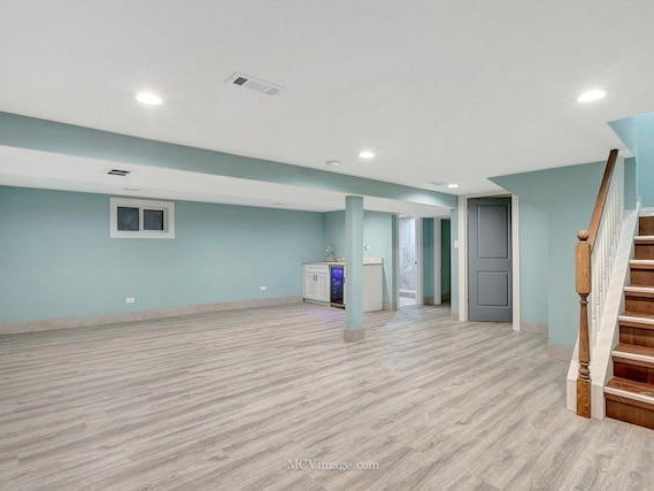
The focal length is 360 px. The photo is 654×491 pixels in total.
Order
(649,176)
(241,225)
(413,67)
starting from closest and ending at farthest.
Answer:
(413,67), (649,176), (241,225)

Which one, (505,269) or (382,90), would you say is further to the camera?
(505,269)

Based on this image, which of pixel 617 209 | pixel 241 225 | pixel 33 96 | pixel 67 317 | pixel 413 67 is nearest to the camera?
pixel 413 67

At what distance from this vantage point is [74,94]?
95.2 inches

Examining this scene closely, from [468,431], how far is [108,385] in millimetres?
3432

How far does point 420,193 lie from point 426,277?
3382 millimetres

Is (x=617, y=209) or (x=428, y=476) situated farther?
(x=617, y=209)

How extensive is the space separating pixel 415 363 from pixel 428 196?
3.13 meters

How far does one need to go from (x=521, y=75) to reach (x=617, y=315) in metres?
2.37

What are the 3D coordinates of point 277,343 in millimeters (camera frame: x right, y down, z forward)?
(-714, 1422, 5275)

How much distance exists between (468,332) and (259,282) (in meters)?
4.93

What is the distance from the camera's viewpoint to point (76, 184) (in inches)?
229

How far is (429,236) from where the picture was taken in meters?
9.12

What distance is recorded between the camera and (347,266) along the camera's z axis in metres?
5.41

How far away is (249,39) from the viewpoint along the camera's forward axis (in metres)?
1.78

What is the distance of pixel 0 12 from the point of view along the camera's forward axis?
157 centimetres

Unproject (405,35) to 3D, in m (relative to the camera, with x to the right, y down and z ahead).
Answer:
(0.37, -1.00, 1.72)

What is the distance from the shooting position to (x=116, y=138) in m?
3.21

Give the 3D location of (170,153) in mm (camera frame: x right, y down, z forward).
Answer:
(-1505, -886, 3519)

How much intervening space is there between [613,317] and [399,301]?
230 inches

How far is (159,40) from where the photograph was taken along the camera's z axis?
1790 millimetres

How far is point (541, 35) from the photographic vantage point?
1713 mm

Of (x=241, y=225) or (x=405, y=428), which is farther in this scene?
(x=241, y=225)
